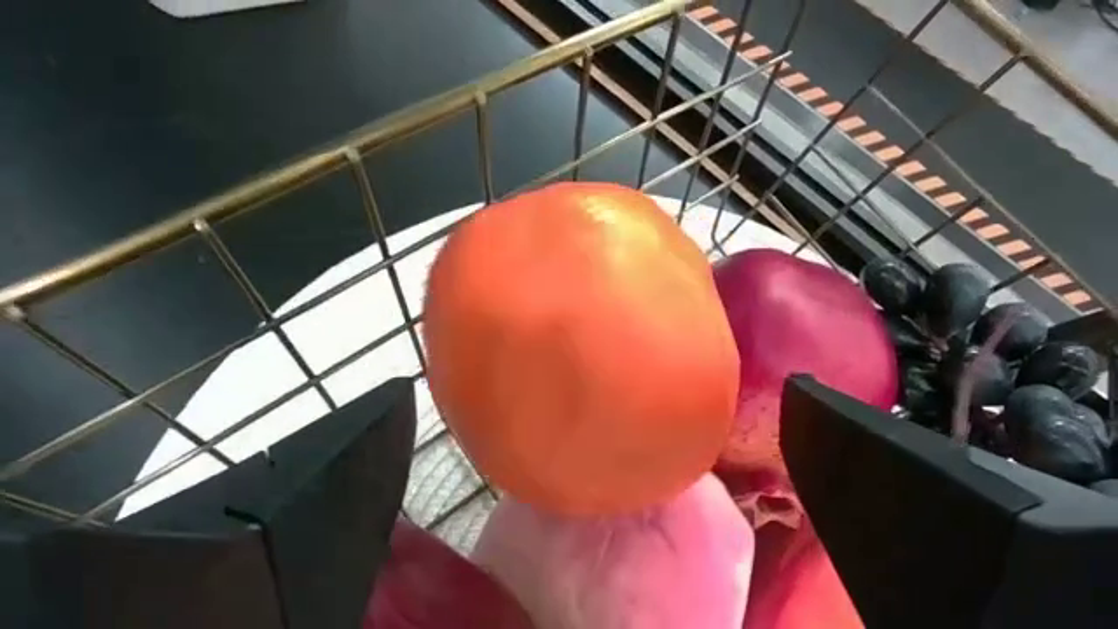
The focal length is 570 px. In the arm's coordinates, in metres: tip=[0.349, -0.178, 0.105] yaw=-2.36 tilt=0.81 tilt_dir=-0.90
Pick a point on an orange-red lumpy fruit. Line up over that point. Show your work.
Orange-red lumpy fruit: pixel (580, 339)
Where the gripper would land: (610, 407)
Error right in the image ≈ -0.008 m
Error up in the image ≈ 0.009 m
Image right, in the arm's axes = (cos(yaw), sin(yaw)) = (cos(-2.36), sin(-2.36)) = (-0.710, -0.704)
Image up, in the arm's axes = (-sin(yaw), cos(yaw)) = (0.704, -0.710)
Move = error right * image right + error up * image up = -0.008 * (-0.710, -0.704) + 0.009 * (0.704, -0.710) = (0.012, -0.001) m
Target = tip + move = (0.349, -0.178) + (0.012, -0.001) = (0.361, -0.179) m
Length of the move = sqrt(0.012^2 + (-0.001)^2) = 0.012 m
Lined up to begin with (within 0.02 m)? 0.012 < 0.02, so yes
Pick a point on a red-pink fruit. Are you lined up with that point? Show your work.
Red-pink fruit: pixel (806, 320)
Where the gripper would land: (610, 407)
Error right in the image ≈ 0.066 m
Error up in the image ≈ 0.038 m
Image right, in the arm's axes = (cos(yaw), sin(yaw)) = (cos(-2.36), sin(-2.36)) = (-0.710, -0.704)
Image up, in the arm's axes = (-sin(yaw), cos(yaw)) = (0.704, -0.710)
Move = error right * image right + error up * image up = 0.066 * (-0.710, -0.704) + 0.038 * (0.704, -0.710) = (-0.020, -0.073) m
Target = tip + move = (0.349, -0.178) + (-0.020, -0.073) = (0.329, -0.251) m
Length of the move = sqrt((-0.020)^2 + (-0.073)^2) = 0.076 m
Lined up (within 0.02 m)? 0.076 >= 0.02, so no
